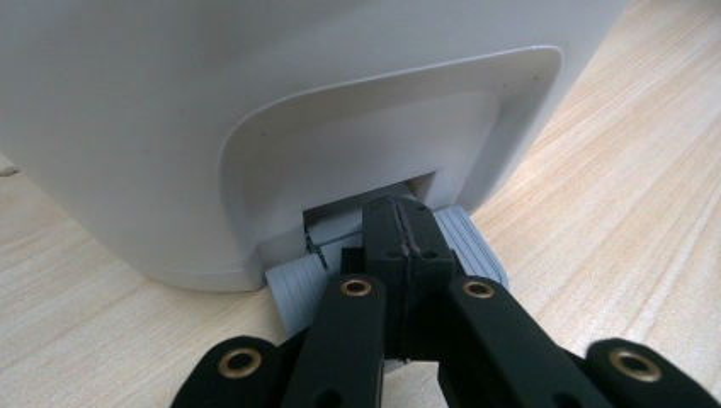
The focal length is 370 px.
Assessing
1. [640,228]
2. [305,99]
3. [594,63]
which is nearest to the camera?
[305,99]

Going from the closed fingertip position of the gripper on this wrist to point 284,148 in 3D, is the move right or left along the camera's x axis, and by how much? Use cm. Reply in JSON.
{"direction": "left", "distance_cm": 2.5}

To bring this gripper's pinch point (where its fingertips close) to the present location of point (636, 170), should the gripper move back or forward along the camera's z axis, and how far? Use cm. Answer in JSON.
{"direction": "forward", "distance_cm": 4.7}

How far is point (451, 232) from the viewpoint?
10.0cm

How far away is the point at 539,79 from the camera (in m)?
0.08

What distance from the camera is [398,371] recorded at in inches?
3.84

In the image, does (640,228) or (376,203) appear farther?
(640,228)

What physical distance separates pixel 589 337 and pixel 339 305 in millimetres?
94

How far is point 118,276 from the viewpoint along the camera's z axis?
4.63 inches

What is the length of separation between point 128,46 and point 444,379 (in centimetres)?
7.6

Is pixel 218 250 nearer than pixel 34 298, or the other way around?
pixel 218 250

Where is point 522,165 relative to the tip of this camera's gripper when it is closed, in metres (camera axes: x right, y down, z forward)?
(0.060, -0.024, 0.045)

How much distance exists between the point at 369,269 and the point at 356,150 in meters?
0.03

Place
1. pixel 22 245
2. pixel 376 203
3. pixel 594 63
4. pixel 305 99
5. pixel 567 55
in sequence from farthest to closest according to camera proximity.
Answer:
pixel 594 63
pixel 22 245
pixel 376 203
pixel 567 55
pixel 305 99

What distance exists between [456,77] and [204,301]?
97mm

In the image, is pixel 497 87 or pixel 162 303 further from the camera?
pixel 162 303

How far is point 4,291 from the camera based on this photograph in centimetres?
11.3

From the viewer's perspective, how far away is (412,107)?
7.8 centimetres

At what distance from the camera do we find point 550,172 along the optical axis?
157 mm

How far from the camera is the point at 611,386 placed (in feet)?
0.17

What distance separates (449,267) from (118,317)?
10.0 centimetres

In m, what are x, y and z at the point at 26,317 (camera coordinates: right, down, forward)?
(-0.099, 0.033, 0.109)

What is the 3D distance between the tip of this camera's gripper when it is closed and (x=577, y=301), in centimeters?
6.8

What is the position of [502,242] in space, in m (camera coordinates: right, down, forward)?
(0.052, 0.014, 0.135)

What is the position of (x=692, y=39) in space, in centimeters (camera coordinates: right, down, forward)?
(21.2, -10.5, 23.5)

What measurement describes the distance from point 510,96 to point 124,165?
0.08 metres

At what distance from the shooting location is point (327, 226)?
10.0cm
